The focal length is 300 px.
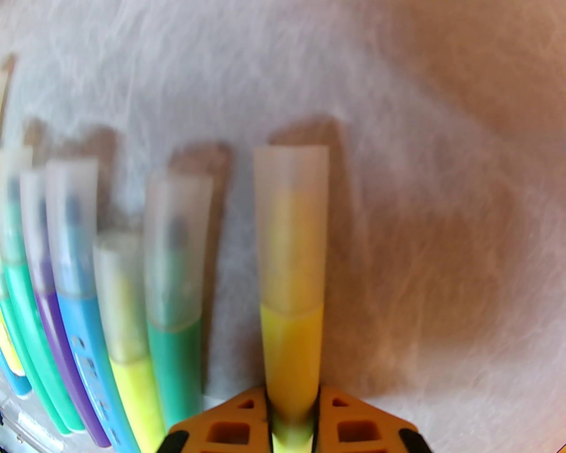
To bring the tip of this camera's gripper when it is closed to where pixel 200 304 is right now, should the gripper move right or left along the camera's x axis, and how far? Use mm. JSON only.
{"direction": "left", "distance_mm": 24}

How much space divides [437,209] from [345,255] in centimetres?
2.7

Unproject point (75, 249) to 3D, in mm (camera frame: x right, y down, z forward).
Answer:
(-55, 2, 63)

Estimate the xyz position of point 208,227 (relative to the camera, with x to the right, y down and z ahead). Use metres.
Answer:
(-0.019, -0.004, 0.071)

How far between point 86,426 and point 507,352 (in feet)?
0.596

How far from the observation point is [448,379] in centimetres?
9.0

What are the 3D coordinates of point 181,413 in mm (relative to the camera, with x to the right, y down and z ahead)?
(-33, 54, 78)

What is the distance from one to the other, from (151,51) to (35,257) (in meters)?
0.066

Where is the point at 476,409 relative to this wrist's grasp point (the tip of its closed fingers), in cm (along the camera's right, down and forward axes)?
(8.8, 3.0, 1.0)

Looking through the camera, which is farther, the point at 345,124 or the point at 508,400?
the point at 508,400

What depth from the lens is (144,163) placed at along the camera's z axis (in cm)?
6.5

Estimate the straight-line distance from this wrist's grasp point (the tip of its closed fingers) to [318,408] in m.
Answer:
0.015

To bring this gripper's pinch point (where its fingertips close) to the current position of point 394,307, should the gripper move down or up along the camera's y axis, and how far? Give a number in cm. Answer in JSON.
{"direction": "up", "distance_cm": 3.1}

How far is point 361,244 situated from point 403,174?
2.0 centimetres

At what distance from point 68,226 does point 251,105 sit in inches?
2.18

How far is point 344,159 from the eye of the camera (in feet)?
0.213

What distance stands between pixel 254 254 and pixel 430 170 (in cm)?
4.8

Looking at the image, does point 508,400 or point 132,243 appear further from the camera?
point 508,400

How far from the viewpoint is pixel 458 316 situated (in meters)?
0.080

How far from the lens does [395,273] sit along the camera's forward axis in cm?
7.5

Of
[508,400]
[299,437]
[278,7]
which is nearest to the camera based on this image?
[278,7]

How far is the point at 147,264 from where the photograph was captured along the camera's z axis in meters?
0.066

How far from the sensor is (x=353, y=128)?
62 millimetres

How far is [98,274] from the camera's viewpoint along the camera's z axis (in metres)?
0.065

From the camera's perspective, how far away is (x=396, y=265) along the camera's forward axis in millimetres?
74

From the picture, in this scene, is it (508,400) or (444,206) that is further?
(508,400)

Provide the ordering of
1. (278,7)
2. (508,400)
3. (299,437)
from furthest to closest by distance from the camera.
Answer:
(508,400)
(299,437)
(278,7)
